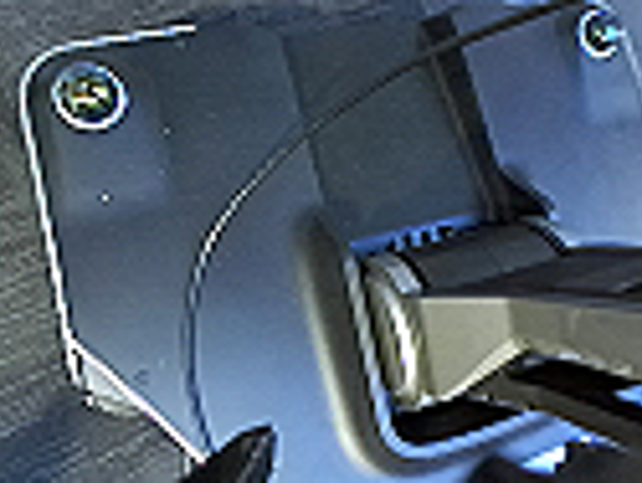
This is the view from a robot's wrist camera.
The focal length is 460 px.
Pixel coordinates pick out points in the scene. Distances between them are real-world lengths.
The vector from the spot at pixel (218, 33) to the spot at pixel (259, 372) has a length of 30.5 cm.
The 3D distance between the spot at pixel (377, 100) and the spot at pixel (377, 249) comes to 16.0 cm.
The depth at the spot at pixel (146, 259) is 37.7 cm.
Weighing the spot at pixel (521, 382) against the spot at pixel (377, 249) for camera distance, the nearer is the spot at pixel (521, 382).
